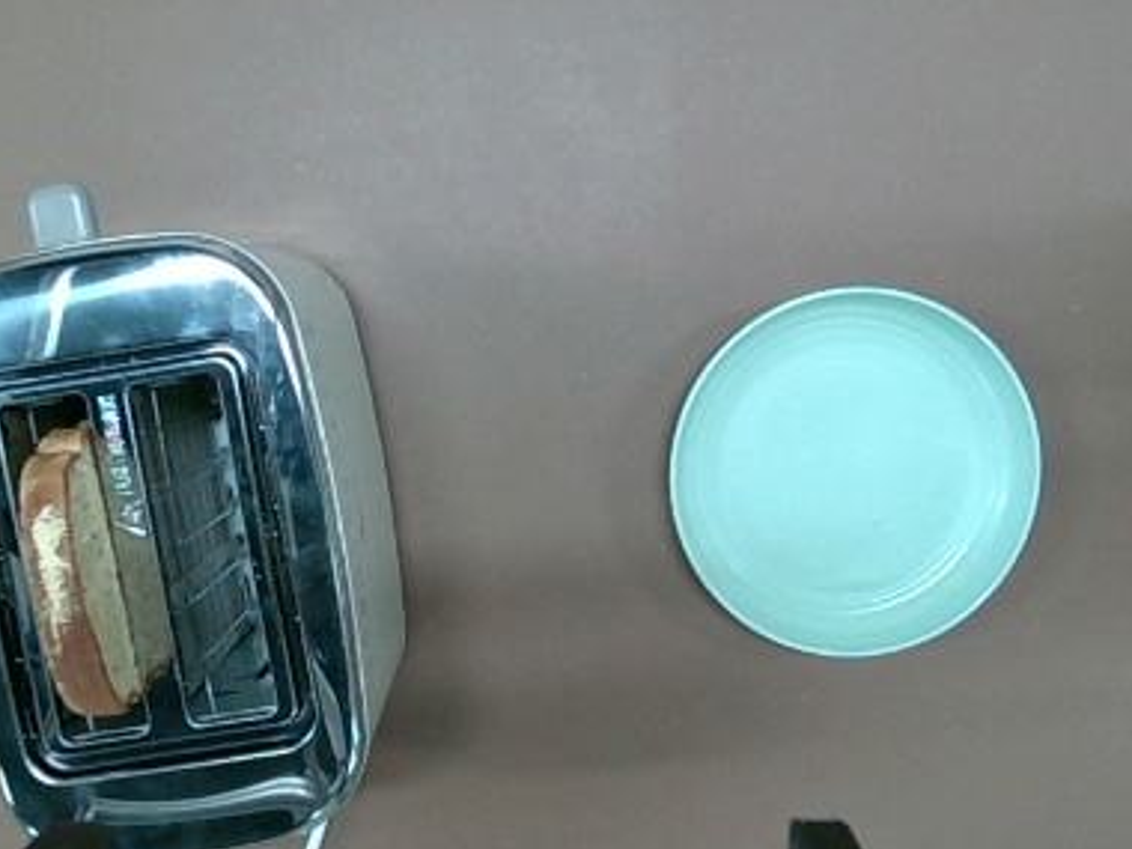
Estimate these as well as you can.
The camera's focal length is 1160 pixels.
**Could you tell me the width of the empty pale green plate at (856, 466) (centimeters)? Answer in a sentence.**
The true width of the empty pale green plate at (856, 466) is 19.9 centimeters.

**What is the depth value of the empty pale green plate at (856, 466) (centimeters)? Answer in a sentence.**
The distance from the camera to the empty pale green plate at (856, 466) is 62.6 centimeters.

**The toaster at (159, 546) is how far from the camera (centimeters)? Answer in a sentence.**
From the lens, the toaster at (159, 546) is about 45.9 centimeters away.

